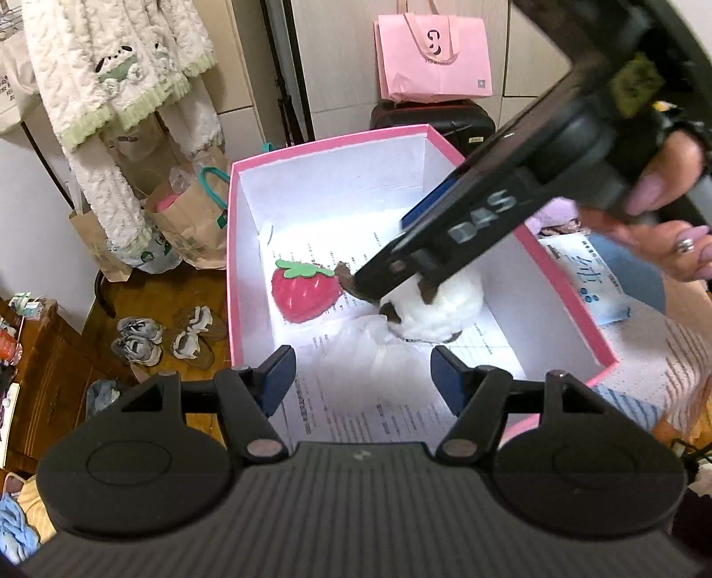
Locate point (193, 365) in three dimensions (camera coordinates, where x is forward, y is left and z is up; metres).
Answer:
(0.978, 0.552, -0.301)

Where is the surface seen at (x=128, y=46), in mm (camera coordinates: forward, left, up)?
(460, 506, 499)

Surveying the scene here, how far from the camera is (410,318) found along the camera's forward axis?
239mm

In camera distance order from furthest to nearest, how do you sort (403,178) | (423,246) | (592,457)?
(403,178), (423,246), (592,457)

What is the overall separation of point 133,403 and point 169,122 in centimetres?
106.8

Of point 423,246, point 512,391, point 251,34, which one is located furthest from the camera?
point 251,34

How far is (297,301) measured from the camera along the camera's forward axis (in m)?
0.28

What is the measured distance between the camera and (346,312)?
0.30m

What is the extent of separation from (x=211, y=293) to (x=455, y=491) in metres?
1.25

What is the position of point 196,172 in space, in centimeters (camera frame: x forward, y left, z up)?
(87.3, 48.7, 30.3)

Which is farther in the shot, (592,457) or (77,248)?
(77,248)

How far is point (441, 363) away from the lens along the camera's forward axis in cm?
13.5

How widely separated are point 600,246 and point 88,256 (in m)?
1.57

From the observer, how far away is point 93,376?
0.67 metres

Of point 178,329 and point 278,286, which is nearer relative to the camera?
point 278,286

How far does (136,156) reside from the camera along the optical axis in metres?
0.97

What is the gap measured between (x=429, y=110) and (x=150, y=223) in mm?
907

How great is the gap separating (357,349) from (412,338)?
0.06 metres

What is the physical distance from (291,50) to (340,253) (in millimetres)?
580

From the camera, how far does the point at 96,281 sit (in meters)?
1.04

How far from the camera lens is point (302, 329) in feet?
0.96

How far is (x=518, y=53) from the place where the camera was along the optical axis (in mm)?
845

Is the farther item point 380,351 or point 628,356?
point 628,356
